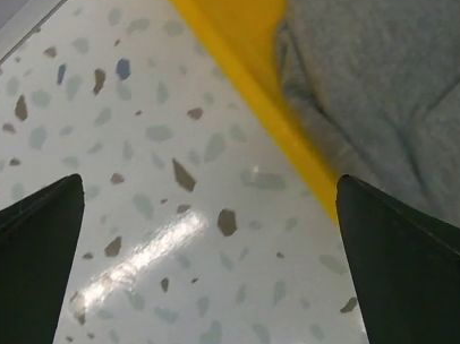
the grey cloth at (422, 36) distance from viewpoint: 24.1 centimeters
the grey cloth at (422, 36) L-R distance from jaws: right: 11.5 centimeters
